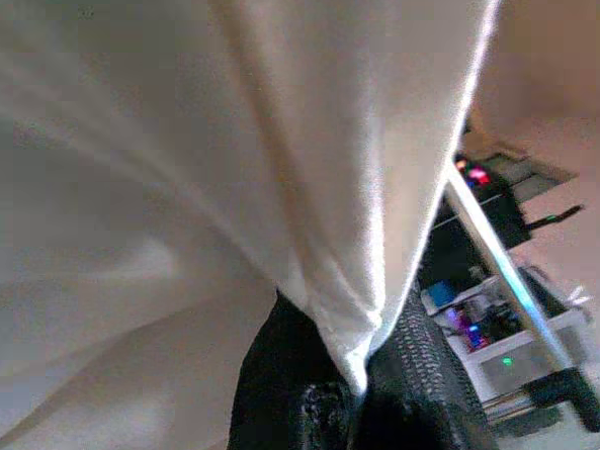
How far does the camera sit from point (143, 265)? Tell me briefly.
=> It's roughly 9.7 centimetres from the lens.
how far is it point (288, 349) to point (125, 426)
Tell me briefly.
=> About 7.2 centimetres apart.
Roughly how far is point (366, 338) from point (143, 265) in the actual scene? Tell me briefly.
=> About 6.1 centimetres.
So how far away from us is point (366, 338) in this picture? Tell me briefly.
=> 6.0 centimetres or so.
From where this photo was taken, how far away is point (288, 349)? Tell me briefly.
=> Looks like 6.0 centimetres.
Is point (472, 198) farther from the camera than point (254, 412), or is it the other way around? Tell me briefly.
=> Point (472, 198), by depth.
What's the depth to point (295, 289)? Tell me briefly.
=> 6.2 centimetres or so.
Estimate the camera's range to point (125, 426). Tell me briefly.
=> 10.6 centimetres from the camera.
